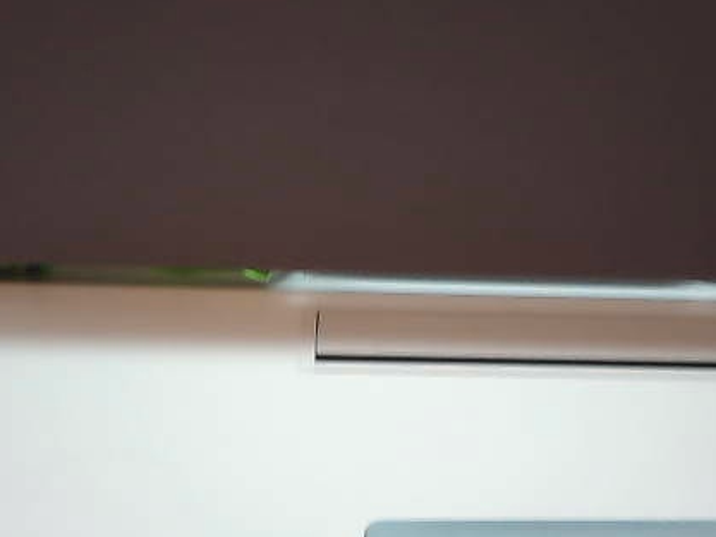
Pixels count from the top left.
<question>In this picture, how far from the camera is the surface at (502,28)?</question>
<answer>630 millimetres.</answer>
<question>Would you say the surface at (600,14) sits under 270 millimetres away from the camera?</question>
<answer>No.</answer>
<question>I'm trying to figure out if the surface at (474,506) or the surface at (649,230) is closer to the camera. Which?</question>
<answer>The surface at (474,506).</answer>
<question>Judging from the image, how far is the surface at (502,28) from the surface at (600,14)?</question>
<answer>78 millimetres.</answer>
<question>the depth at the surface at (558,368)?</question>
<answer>604 millimetres.</answer>
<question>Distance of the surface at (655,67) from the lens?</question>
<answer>645 millimetres.</answer>
